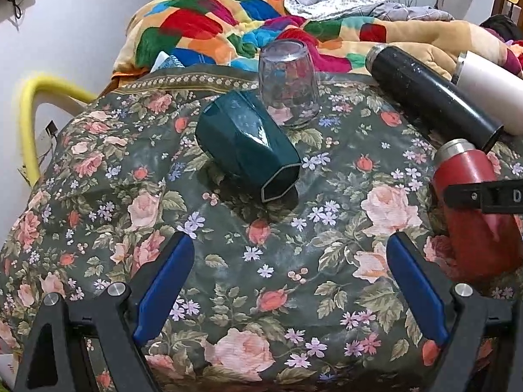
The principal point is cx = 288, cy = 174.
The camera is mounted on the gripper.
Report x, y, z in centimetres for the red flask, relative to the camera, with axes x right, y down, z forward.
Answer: (14.2, 5.8, 14.3)
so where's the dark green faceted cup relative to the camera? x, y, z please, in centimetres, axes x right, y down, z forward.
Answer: (-4.2, -2.6, 20.3)
